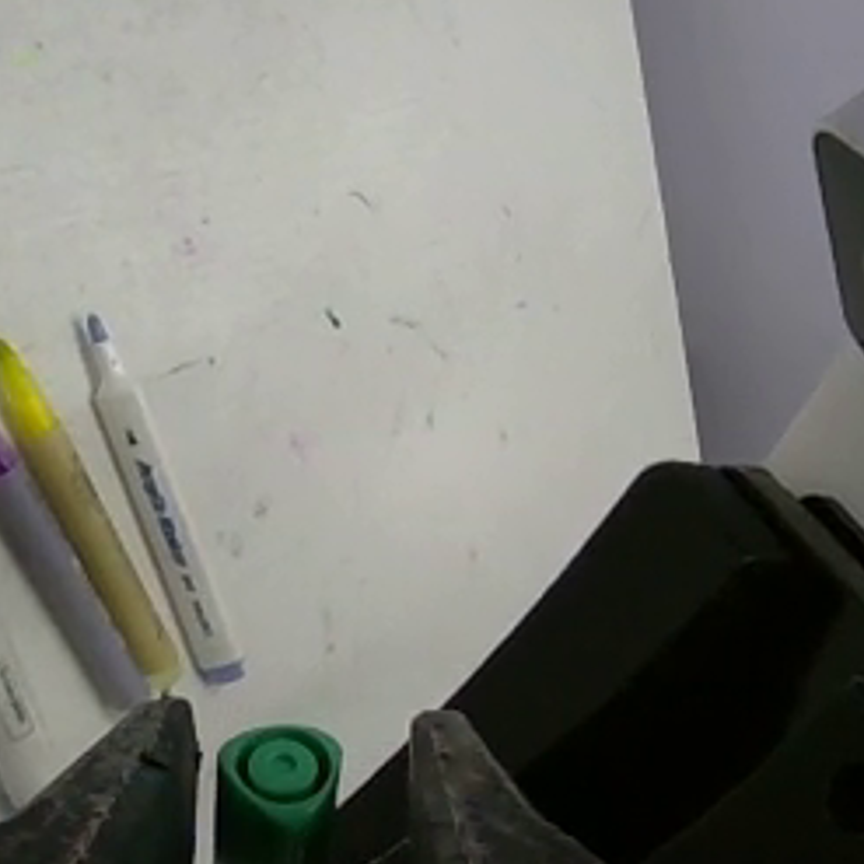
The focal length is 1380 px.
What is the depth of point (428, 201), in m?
0.497
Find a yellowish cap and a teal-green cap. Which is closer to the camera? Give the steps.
Yellowish cap: at (29, 414), depth ≈ 34.3 cm
Teal-green cap: at (278, 771), depth ≈ 13.4 cm
Comparison: 13.4 < 34.3
Closer: teal-green cap
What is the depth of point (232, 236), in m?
0.412
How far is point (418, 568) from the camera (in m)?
0.494
